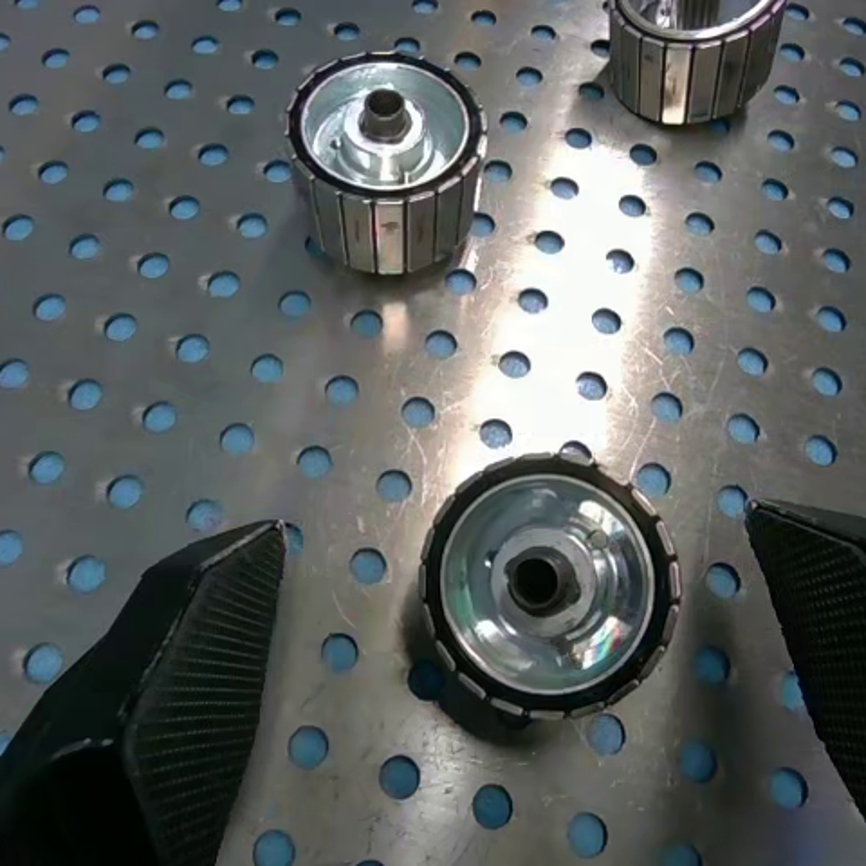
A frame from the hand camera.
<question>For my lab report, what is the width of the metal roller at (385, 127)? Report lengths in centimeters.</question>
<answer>~3.2 centimetres</answer>
